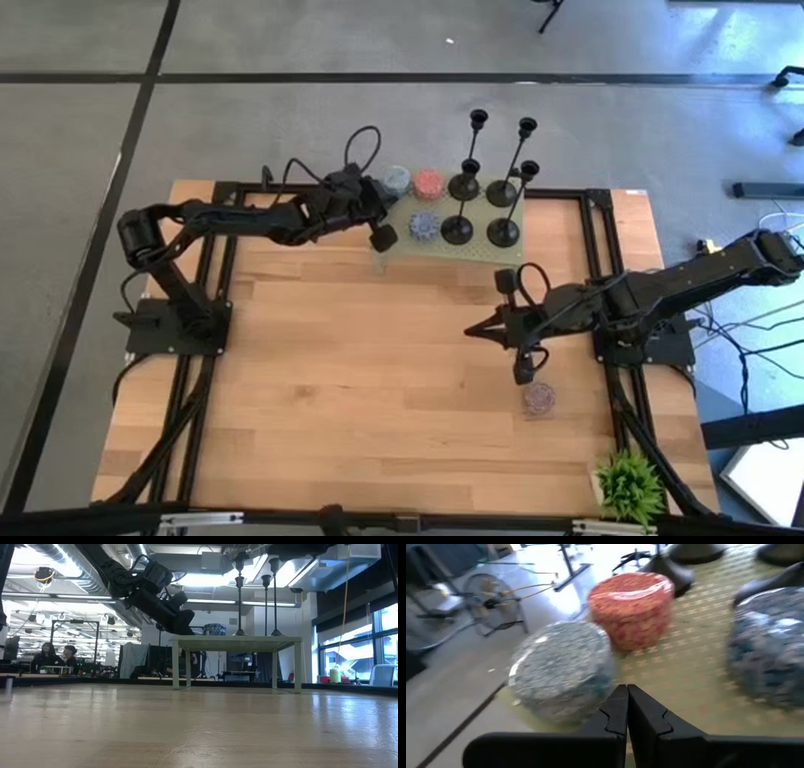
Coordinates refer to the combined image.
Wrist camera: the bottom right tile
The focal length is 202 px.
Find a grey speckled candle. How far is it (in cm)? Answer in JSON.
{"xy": [561, 671], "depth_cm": 10.4}
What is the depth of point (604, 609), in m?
0.128
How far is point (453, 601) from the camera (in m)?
2.584
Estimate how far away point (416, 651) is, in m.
2.021
